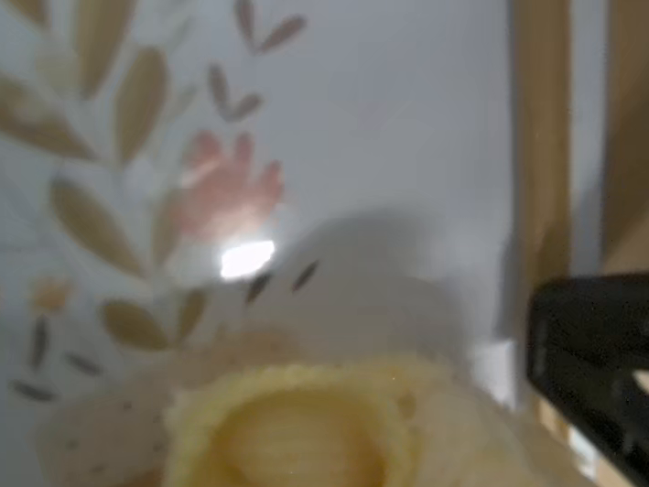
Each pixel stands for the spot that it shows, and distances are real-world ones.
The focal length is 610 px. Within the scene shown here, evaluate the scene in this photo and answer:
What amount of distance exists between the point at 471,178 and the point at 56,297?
5.3 centimetres

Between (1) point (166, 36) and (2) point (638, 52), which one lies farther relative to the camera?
(2) point (638, 52)

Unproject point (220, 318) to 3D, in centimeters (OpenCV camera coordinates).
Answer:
(-1.2, 0.8, 7.1)

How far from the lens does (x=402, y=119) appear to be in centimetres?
7.5

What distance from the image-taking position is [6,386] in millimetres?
65

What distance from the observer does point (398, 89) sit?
0.074 meters

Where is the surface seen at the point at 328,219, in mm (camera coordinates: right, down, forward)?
(1, -2, 73)

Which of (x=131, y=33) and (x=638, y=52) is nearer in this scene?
(x=131, y=33)

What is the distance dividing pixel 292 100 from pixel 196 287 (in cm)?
2.2

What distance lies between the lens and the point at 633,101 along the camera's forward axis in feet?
0.295

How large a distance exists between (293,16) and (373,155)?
0.059ft

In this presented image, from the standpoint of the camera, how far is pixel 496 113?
0.270 feet

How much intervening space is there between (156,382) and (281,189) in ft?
0.082

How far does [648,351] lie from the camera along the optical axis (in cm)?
7.8

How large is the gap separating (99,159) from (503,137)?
5.2 centimetres

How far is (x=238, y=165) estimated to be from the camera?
6.7 cm

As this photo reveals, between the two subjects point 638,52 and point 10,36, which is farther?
point 638,52

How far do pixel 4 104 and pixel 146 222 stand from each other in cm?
1.5

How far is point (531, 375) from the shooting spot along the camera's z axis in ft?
0.307

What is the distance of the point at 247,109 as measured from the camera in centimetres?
6.6

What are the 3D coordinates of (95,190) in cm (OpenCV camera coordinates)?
(-2.2, -0.5, 6.2)
